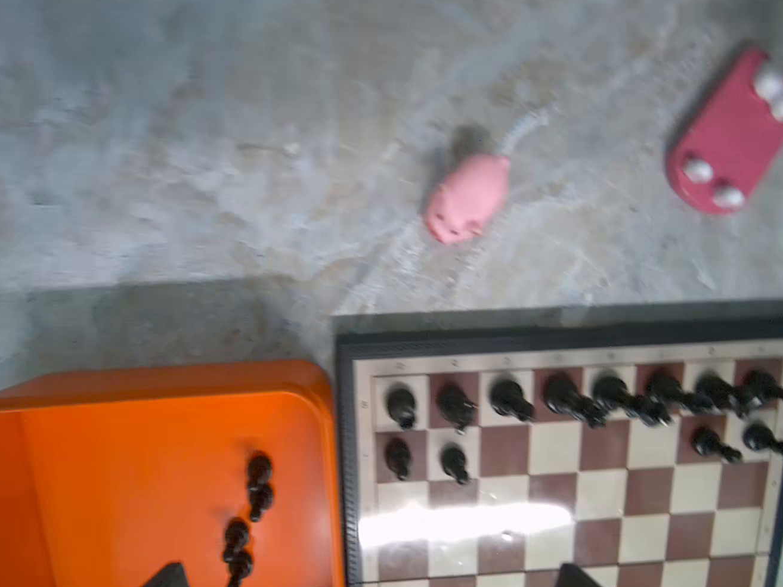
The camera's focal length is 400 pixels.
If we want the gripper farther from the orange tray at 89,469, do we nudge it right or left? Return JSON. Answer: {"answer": "right"}
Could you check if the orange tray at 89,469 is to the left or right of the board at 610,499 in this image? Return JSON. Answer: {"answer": "left"}
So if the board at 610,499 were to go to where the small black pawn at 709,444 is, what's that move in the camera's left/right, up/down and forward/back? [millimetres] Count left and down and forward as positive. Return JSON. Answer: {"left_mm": -51, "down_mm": -35, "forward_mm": -13}
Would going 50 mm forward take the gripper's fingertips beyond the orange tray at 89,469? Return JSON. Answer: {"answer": false}
